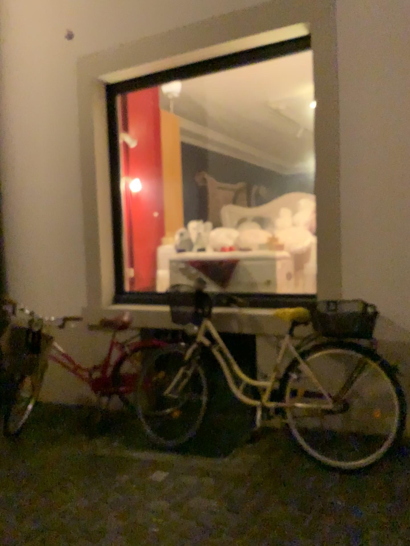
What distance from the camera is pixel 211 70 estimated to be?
3.58m

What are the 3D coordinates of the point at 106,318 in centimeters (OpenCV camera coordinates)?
(-81, 42, 385)

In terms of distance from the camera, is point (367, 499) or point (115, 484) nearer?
point (367, 499)

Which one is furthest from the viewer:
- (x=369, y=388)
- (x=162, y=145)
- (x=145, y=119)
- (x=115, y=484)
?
(x=145, y=119)

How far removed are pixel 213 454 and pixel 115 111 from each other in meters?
2.92

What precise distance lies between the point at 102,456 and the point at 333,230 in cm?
212

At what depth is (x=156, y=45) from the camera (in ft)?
11.7

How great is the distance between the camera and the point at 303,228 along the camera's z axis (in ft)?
11.1

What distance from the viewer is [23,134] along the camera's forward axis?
4281mm

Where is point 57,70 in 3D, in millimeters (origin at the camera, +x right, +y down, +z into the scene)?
(-1283, -1725, 4047)

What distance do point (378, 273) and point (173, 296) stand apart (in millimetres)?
1390

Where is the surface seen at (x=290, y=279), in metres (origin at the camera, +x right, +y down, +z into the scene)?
(0.65, 0.09, 3.45)

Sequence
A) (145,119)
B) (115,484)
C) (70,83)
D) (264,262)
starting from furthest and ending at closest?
(145,119) → (70,83) → (264,262) → (115,484)

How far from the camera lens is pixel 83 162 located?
13.0 ft

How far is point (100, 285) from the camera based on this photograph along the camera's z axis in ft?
13.2

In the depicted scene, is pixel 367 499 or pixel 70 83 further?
pixel 70 83

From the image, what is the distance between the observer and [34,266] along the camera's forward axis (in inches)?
170

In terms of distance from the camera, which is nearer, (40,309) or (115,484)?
(115,484)

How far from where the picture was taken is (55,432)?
11.5 feet

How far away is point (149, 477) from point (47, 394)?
1.83 m

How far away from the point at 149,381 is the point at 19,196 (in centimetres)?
219

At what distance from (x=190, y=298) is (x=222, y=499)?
136 centimetres

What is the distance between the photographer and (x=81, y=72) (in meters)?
3.92
